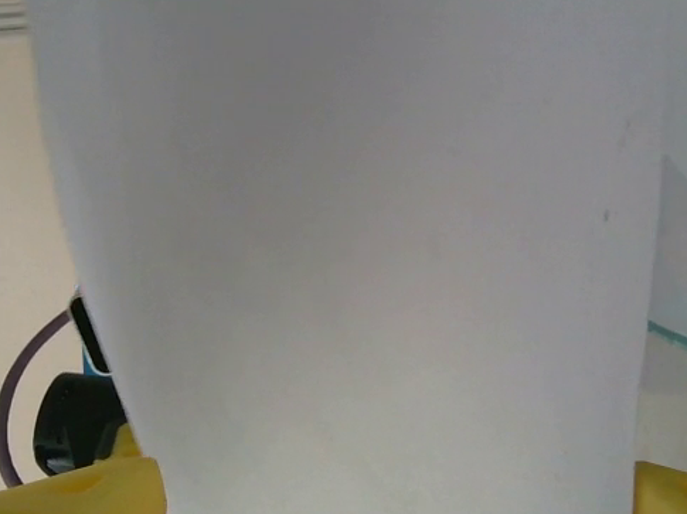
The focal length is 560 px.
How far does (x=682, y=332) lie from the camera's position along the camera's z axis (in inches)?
17.39

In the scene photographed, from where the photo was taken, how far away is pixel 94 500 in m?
0.07

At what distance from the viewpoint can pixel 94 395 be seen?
335 mm

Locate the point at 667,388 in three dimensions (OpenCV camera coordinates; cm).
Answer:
(29.2, 11.8, 47.5)

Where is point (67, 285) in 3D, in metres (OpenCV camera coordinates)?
(-0.431, 0.045, 0.894)

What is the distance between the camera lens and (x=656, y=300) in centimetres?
48.6

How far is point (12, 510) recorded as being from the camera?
0.07 meters

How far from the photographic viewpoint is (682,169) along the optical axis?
436mm

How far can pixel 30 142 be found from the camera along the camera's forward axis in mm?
910

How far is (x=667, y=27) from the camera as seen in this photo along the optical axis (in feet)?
1.47

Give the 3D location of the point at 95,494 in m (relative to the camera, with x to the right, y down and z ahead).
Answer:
(-0.034, 0.033, 0.076)

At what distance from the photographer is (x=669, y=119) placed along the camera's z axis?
454 mm
